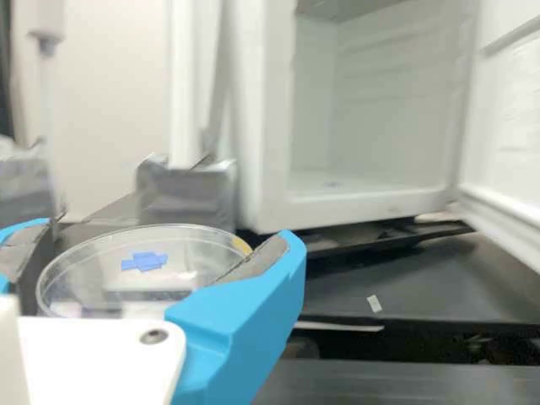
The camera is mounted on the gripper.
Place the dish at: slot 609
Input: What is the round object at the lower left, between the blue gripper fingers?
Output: A clear, shallow round dish
Input: How far back from the lens is the small white scrap at (x=374, y=304) (mm)? Number only.
Output: 325
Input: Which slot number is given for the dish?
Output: Slot 609
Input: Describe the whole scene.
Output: A gripper with blue fingers holds a clear round dish with a blue patch on it. Behind it, a white cabinet like a small fridge or freezer stands open and looks empty. The cabinet is on a dark surface, with a pale wall to the left.
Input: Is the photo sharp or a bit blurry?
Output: It is a bit blurry, with soft edges in much of the scene.
